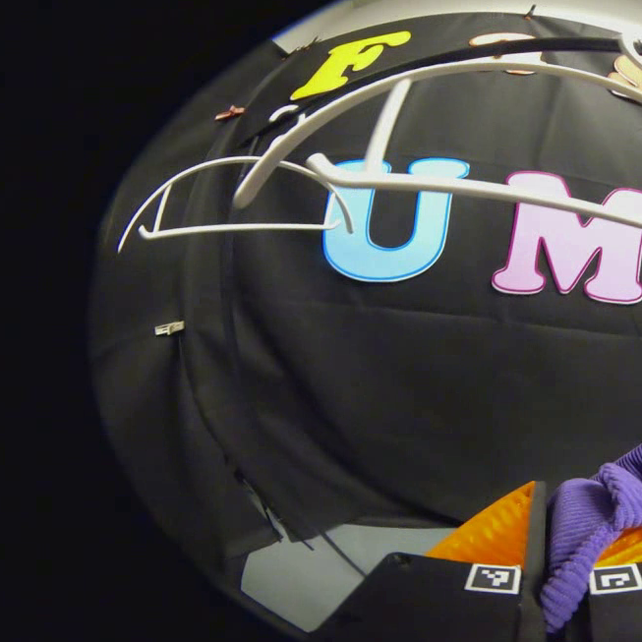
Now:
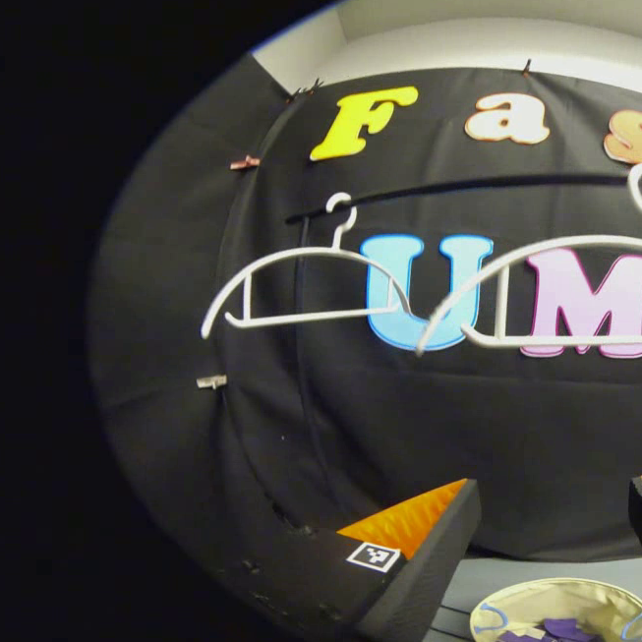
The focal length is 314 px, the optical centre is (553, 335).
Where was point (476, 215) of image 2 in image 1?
[453, 139]
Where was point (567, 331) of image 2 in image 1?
[548, 266]
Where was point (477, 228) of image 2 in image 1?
[453, 152]
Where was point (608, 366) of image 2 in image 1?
[594, 313]
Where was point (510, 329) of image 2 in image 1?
[482, 259]
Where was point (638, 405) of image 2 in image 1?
[626, 361]
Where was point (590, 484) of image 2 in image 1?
[565, 450]
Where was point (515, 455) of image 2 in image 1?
[480, 411]
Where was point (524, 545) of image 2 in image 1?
hidden
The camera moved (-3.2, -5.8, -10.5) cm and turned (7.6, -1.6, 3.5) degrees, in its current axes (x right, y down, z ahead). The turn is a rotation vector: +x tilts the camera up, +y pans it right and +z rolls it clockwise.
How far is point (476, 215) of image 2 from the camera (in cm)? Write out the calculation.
In image 1: (453, 139)
Lens distortion: too large to triangulate
Depth by eye ≈ 67.4 cm
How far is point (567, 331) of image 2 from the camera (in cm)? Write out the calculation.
In image 1: (548, 266)
Lens distortion: too large to triangulate
Depth by eye ≈ 71.6 cm
